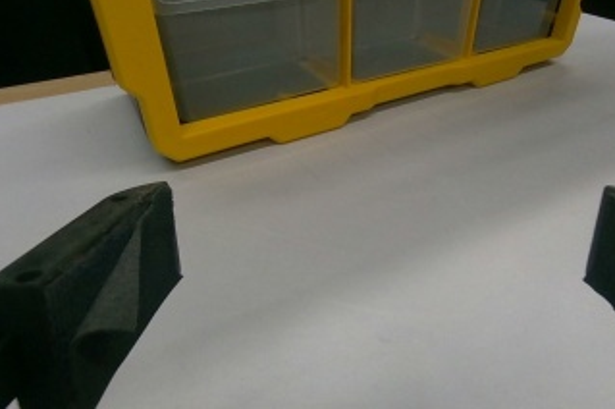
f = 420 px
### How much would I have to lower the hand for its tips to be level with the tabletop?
approximately 76 mm

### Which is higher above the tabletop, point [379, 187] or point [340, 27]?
point [340, 27]

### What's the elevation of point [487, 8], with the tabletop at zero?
approximately 65 mm

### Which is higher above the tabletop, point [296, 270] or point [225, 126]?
point [225, 126]

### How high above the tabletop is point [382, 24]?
approximately 66 mm

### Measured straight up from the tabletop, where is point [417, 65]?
approximately 29 mm

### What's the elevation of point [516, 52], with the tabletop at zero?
approximately 25 mm

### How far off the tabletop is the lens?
approximately 148 mm

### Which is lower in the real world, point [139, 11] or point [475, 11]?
point [475, 11]

